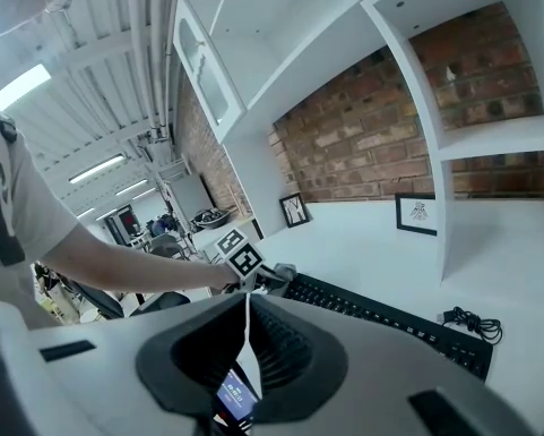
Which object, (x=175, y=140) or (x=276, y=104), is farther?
(x=175, y=140)

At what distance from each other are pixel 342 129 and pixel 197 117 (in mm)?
1736

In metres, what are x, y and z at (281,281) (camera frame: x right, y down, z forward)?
(0.024, 0.158, 0.413)

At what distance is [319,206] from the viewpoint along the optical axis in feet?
2.571

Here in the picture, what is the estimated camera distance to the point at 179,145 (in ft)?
10.171

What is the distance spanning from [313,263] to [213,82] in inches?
30.09

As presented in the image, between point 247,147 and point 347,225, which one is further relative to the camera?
point 247,147

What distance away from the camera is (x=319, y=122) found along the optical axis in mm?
643

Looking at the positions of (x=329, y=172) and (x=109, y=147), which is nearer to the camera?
(x=329, y=172)

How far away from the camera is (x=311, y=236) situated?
69.9 centimetres

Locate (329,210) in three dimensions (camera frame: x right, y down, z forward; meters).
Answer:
(0.254, -0.034, 0.740)

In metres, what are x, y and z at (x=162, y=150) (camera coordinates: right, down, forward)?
(-2.421, -1.529, 3.190)

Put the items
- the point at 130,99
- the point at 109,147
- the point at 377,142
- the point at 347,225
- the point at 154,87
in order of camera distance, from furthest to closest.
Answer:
the point at 109,147 > the point at 130,99 > the point at 154,87 > the point at 347,225 > the point at 377,142

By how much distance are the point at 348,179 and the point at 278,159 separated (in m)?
0.443

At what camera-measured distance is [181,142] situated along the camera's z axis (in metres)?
2.849

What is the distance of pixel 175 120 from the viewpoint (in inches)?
97.81

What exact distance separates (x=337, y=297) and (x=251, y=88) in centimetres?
64.1

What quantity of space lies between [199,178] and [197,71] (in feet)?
7.640

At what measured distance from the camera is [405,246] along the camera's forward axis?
413mm

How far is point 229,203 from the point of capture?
218.1cm

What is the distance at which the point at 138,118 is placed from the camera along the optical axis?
89.98 inches

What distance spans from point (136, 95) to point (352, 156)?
301.6 cm

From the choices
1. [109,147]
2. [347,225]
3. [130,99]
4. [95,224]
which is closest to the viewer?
[347,225]
